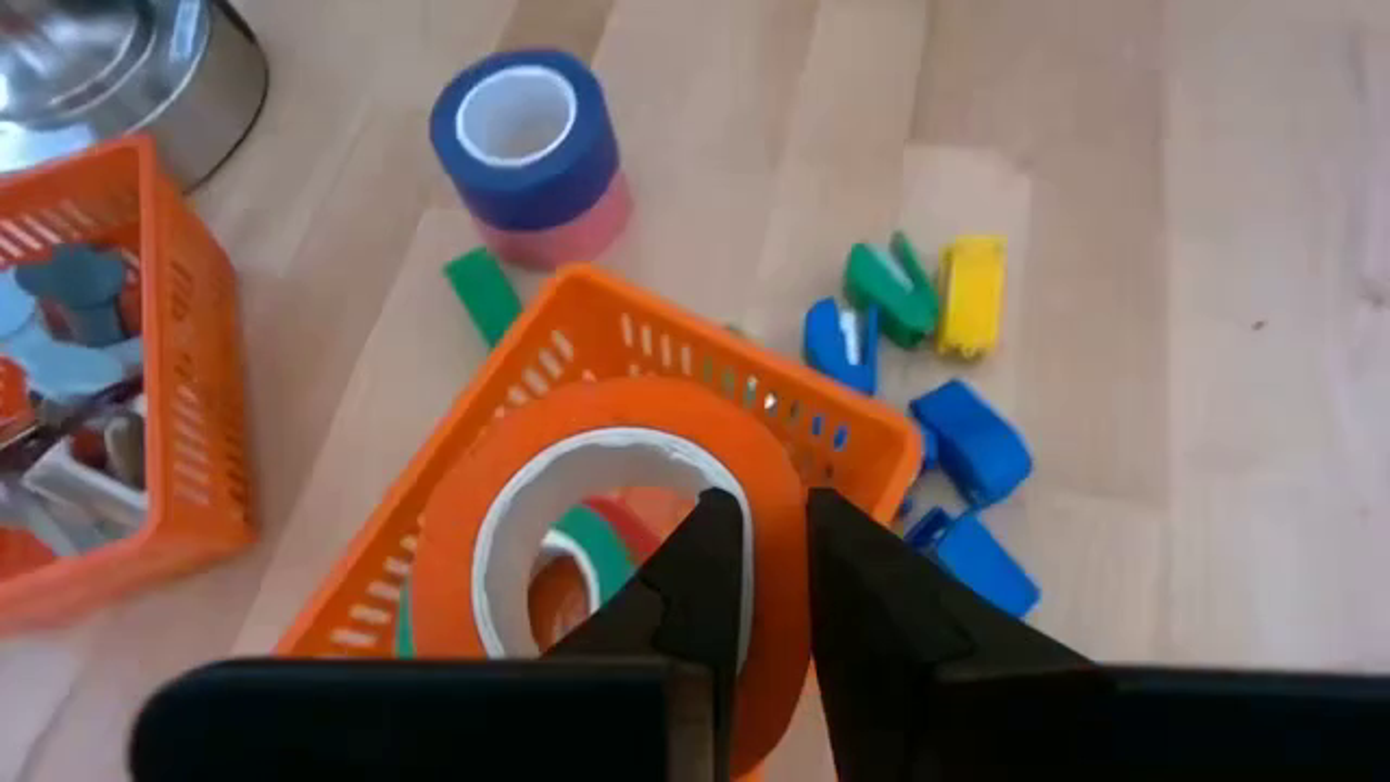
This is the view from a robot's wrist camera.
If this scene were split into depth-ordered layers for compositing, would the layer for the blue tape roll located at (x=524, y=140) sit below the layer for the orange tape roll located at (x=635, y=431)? yes
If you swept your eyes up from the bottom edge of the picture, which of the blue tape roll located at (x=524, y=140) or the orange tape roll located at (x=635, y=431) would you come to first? the orange tape roll
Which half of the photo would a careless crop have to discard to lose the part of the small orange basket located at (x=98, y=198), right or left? left
